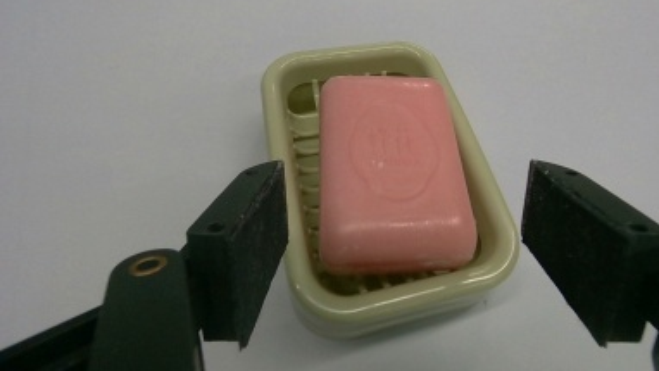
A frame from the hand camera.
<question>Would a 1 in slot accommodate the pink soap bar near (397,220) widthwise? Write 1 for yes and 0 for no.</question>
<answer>0</answer>
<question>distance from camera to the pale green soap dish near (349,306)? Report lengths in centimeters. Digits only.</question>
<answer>12.1</answer>
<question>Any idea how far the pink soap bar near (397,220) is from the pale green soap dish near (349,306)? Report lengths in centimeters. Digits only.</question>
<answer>3.2</answer>
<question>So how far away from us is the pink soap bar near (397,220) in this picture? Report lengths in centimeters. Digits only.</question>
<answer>12.3</answer>
